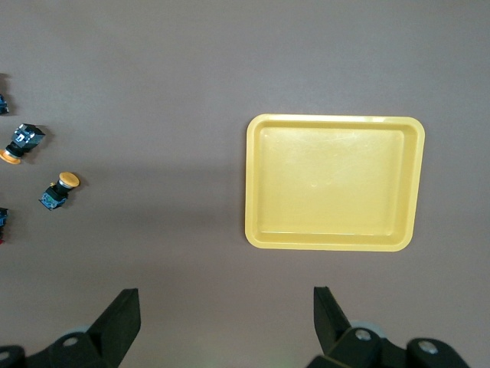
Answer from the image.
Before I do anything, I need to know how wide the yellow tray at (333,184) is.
0.337 meters.
